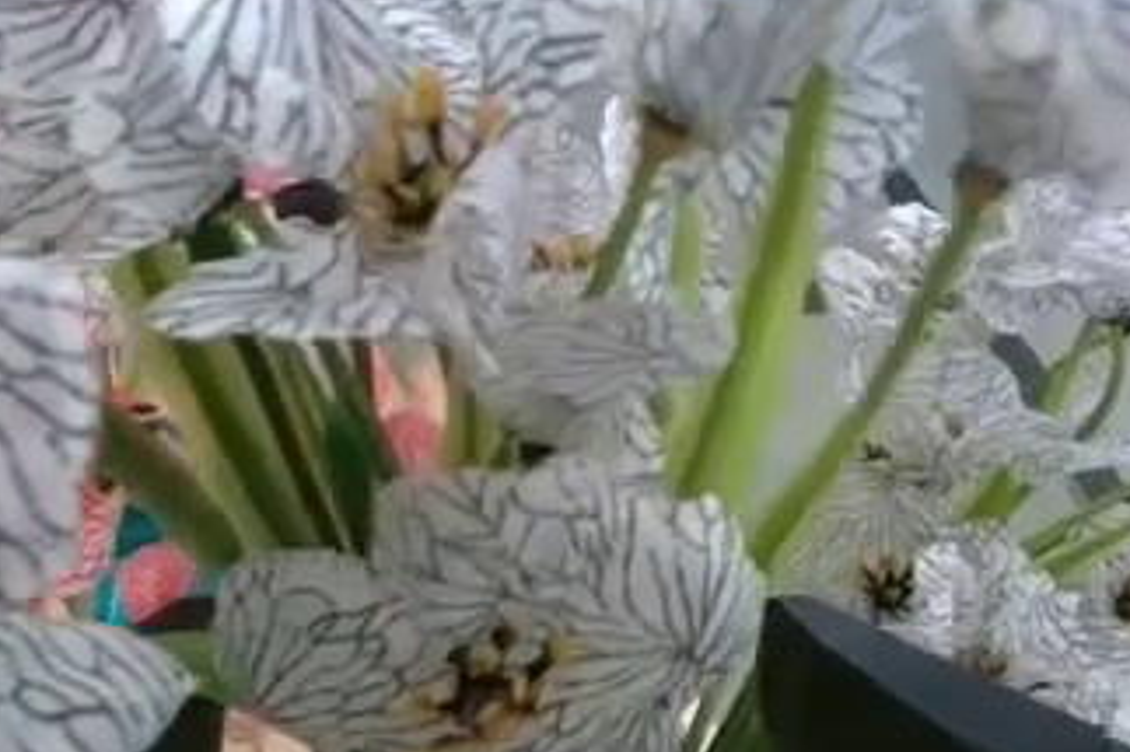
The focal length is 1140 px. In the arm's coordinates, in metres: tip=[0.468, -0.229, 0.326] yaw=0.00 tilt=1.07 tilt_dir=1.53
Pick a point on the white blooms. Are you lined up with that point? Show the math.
White blooms: at (491, 666)
Going straight down, the gripper lands at: (516, 678)
Gap right in the image ≈ -0.003 m
Gap up in the image ≈ 0.002 m
Image right, in the arm's axes = (cos(yaw), sin(yaw)) = (cos(0.00), sin(0.00)) = (1.000, 0.000)
Image up, in the arm's axes = (-sin(yaw), cos(yaw)) = (0.000, 1.000)
Move = gap right * image right + gap up * image up = -0.003 * (1.000, 0.000) + 0.002 * (0.000, 1.000) = (-0.003, 0.002) m
New position = tip + move = (0.468, -0.229) + (-0.003, 0.002) = (0.465, -0.227) m
Distance to move = sqrt((-0.003)^2 + 0.002^2) = 0.004 m
Lined up (within 0.02 m)? 0.004 < 0.02, so yes
